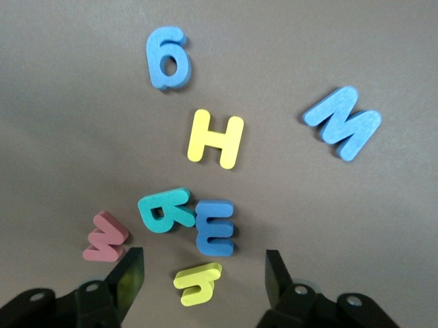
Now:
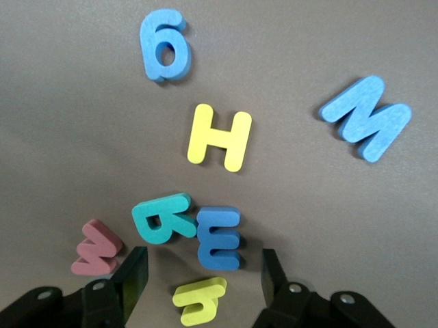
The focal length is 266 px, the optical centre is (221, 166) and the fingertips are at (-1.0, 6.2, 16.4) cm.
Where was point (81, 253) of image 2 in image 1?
[92, 242]
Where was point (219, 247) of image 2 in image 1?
[215, 235]
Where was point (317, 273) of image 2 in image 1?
[302, 259]
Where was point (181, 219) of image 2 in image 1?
[182, 210]
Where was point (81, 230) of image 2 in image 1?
[91, 221]
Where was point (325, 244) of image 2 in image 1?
[308, 233]
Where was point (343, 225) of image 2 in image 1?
[324, 216]
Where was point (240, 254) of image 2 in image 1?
[234, 241]
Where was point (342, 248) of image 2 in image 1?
[323, 236]
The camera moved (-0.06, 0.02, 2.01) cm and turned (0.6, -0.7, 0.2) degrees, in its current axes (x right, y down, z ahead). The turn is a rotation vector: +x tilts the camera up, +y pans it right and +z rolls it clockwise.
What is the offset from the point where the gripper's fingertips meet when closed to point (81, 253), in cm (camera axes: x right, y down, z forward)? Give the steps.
In image 1: (92, 242)
Lens distortion: small
Without the rotation = (92, 242) rotated by (-0.6, 0.7, -0.2) degrees = (96, 245)
Shift in x = 96 - 81 = 15 px
Pixels from centre = 96 - 221 = -125 px
Depth = (focal length × move right - pixels from centre × move ahead) / shift = (266 × (-0.06) - (-125) × 2.01) / 15 = (-15.96 - (-251.25)) / 15 = 235.29 / 15 = 15.7 cm
Right of the camera ≈ -8.4 cm
Down from the camera ≈ 5.2 cm
Offset = (right, down, depth) - fingertips = (-8.4, 5.2, 15.7) - (-1.0, 6.2, 16.4) = (-7.4, -1.0, -0.7) cm
Would the fingertips close on that exact spot? no
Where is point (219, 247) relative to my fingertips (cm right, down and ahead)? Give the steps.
In image 1: (215, 235)
Lens distortion: small
Without the rotation = (215, 235) rotated by (-0.6, 0.7, -0.2) degrees = (218, 238)
Shift in y = 238 - 247 = -9 px, too small to triangulate
Depth ≈ 15.1 cm
Right of the camera = (x - centre x) × depth / focal length = (219 - 221) × 15.1 / 266 = -0.1 cm
Down from the camera = (y - centre y) × depth / focal length = (247 - 166) × 15.1 / 266 = 4.6 cm
Offset = (right, down, depth) - fingertips = (-0.1, 4.6, 15.1) - (-1.0, 6.2, 16.4) = (0.9, -1.6, -1.3) cm
Would the fingertips close on that exact spot? maybe
